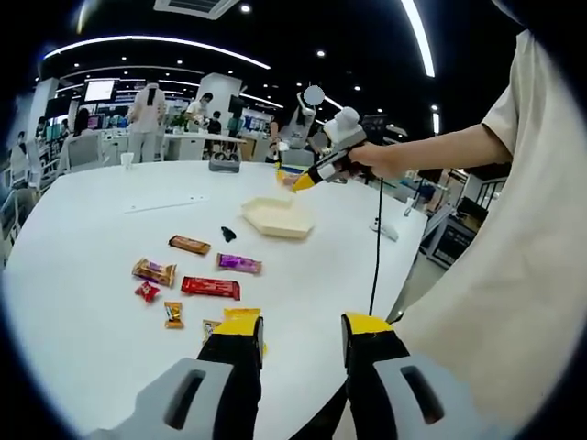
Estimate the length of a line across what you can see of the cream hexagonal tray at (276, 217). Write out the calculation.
Physical size: about 20.6 cm
Edge pixels: (242, 213), (312, 221)
Size in the image = sqrt((312 - 242)^2 + (221 - 213)^2) = 70 px
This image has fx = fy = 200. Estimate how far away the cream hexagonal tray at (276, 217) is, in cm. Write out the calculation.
Distance from the camera = focal length * physical size / size in the image = 200 * 20.6 / 70 = 58.9 cm
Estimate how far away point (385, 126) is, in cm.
164.1
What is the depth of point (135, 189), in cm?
48.5
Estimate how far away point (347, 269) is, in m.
0.44
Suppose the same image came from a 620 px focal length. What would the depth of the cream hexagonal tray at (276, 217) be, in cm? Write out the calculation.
Distance from the camera = focal length * physical size / size in the image = 620 * 20.6 / 70 = 182.5 cm
